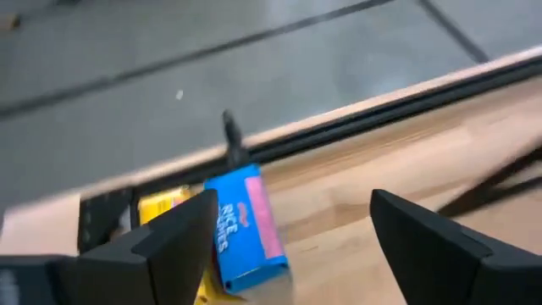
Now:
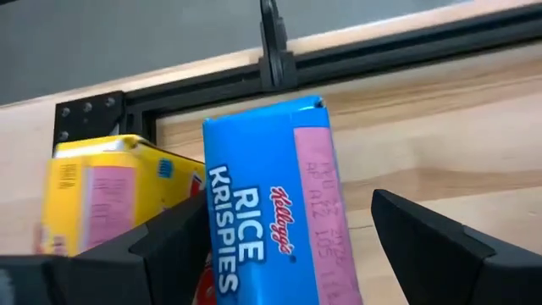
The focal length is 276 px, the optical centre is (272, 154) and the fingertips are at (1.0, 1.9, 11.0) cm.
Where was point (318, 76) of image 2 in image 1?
[264, 157]
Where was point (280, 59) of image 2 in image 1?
[238, 151]
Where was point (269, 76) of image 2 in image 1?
[232, 161]
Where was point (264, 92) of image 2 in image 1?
[230, 170]
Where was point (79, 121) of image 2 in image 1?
[100, 209]
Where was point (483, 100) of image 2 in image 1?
[364, 160]
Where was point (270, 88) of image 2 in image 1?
[233, 167]
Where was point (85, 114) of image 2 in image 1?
[106, 203]
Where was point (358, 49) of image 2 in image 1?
[284, 140]
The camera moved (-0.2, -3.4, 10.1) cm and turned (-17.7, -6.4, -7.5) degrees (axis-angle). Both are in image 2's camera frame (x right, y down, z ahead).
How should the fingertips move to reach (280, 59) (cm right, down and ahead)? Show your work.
In image 1: (238, 151)
Lens distortion: small
Corrected for the turn = (238, 151) rotated by (17.7, 6.4, 7.5) degrees = (275, 60)
Shift in x = 275 - 280 = -5 px, too small to triangulate
Depth by eye ~ 18.9 cm
Right of the camera = (x - centre x) * depth / focal length = (280 - 272) * 18.9 / 276 = 0.5 cm
Down from the camera = (y - centre y) * depth / focal length = (59 - 154) * 18.9 / 276 = -6.5 cm
Offset = (right, down, depth) - fingertips = (0.5, -6.5, 18.9) - (1.0, 1.9, 11.0) = (-0.5, -8.4, 7.9) cm
Between the fingers? no
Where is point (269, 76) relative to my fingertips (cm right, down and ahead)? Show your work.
In image 1: (232, 161)
Lens distortion: small
Corrected for the turn = (232, 161) rotated by (17.7, 6.4, 7.5) degrees = (267, 71)
Shift in y = 71 - 76 = -5 px, too small to triangulate
Depth by eye ~ 18.8 cm
Right of the camera = (x - centre x) * depth / focal length = (269 - 272) * 18.8 / 276 = -0.2 cm
Down from the camera = (y - centre y) * depth / focal length = (76 - 154) * 18.8 / 276 = -5.3 cm
Offset = (right, down, depth) - fingertips = (-0.2, -5.3, 18.8) - (1.0, 1.9, 11.0) = (-1.2, -7.2, 7.8) cm
Between the fingers? no
